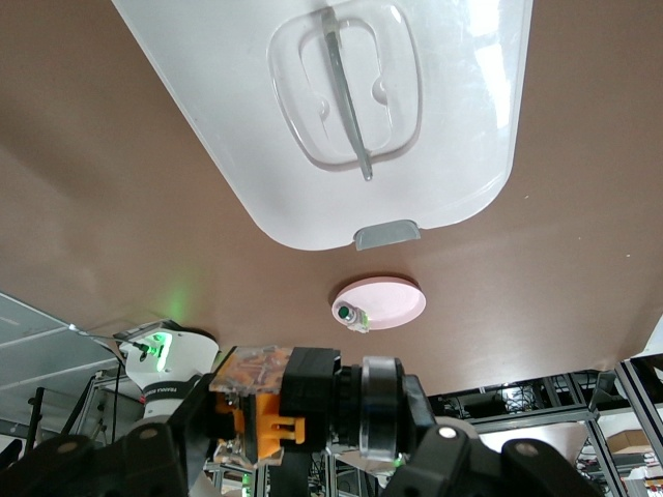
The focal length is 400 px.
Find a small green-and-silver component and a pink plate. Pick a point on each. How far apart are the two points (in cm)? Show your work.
Small green-and-silver component: pixel (350, 311), depth ≈ 79.3 cm
Pink plate: pixel (378, 301), depth ≈ 78.2 cm
Offset across the image ≈ 5.7 cm
Depth offset = 79.3 − 78.2 = 1.1 cm
Straight-line distance = √(offset across the image² + depth offset²) = √(5.7² + 1.1²) = 5.8 cm
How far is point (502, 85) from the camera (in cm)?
27.6
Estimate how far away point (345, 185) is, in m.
0.345
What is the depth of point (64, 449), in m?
0.101
